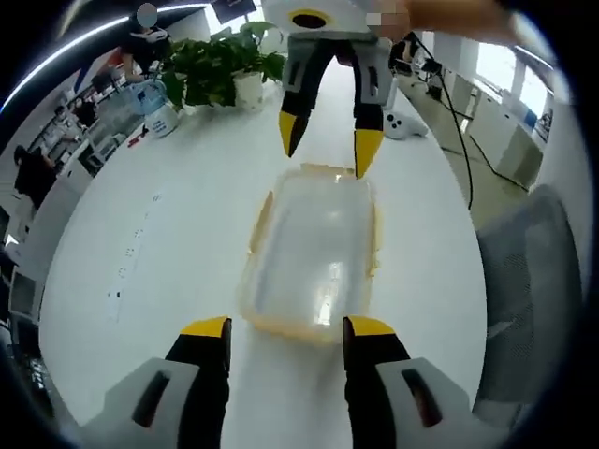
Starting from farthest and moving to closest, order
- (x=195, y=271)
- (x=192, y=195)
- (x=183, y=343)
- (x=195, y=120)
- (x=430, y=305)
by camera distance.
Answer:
(x=195, y=120) → (x=192, y=195) → (x=195, y=271) → (x=430, y=305) → (x=183, y=343)

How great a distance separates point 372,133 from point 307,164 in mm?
196

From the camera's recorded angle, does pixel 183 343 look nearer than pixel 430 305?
Yes

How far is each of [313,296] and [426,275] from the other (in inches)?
5.92

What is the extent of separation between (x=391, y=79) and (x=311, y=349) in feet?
0.87

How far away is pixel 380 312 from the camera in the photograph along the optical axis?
19.5cm

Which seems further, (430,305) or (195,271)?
(195,271)

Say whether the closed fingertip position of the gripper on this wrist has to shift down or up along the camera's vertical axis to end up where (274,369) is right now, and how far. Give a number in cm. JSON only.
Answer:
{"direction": "down", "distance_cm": 10.3}

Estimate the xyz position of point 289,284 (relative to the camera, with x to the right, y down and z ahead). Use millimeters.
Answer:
(-5, 68, 225)

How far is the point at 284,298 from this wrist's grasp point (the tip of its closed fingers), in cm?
9.8

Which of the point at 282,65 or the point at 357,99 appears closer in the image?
the point at 357,99

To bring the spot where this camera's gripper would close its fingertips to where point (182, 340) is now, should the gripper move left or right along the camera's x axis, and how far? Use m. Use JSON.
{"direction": "left", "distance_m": 0.050}

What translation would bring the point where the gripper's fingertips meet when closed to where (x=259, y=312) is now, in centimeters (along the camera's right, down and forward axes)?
(-3.7, 4.8, 8.5)

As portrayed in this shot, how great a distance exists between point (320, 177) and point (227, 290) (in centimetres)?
21.8

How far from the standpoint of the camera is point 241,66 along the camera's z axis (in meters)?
0.37

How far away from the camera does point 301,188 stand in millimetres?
302

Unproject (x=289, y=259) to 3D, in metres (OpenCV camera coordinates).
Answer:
(-0.006, 0.040, 0.242)

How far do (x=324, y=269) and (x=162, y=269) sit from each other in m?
0.24

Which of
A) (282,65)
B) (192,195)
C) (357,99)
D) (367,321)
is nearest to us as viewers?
(367,321)

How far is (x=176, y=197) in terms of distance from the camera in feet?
1.06

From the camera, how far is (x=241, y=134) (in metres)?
0.41

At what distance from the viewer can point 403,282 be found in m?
0.21

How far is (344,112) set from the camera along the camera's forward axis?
43.4 cm

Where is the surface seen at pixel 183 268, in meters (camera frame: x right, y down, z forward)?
(-0.156, 0.060, 0.245)

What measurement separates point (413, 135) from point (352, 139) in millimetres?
170

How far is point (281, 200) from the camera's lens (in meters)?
0.29

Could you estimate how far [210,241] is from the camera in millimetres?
265
